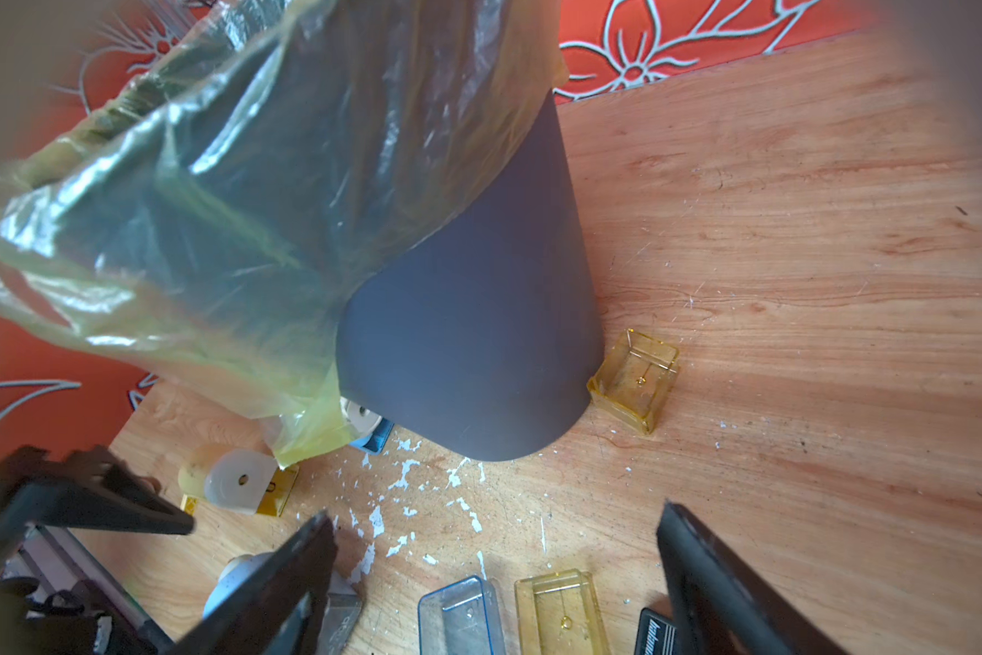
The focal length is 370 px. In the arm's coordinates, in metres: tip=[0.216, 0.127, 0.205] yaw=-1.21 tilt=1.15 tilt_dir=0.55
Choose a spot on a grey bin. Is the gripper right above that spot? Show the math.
Grey bin: pixel (471, 313)
Going straight down, the gripper lands at: (617, 581)
Gap right in the image ~ -0.023 m
Gap up in the image ~ 0.084 m
Image right, in the arm's axes = (cos(yaw), sin(yaw)) = (cos(-1.21), sin(-1.21)) = (0.353, -0.936)
Image up, in the arm's axes = (-sin(yaw), cos(yaw)) = (0.936, 0.353)
Move = gap right * image right + gap up * image up = -0.023 * (0.353, -0.936) + 0.084 * (0.936, 0.353) = (0.071, 0.051) m
Target = tip + move = (0.216, 0.127) + (0.071, 0.051) = (0.287, 0.178) m
Length of the move = sqrt(0.071**2 + 0.051**2) = 0.087 m
Lined up (within 0.02 m)? 0.087 >= 0.02, so no
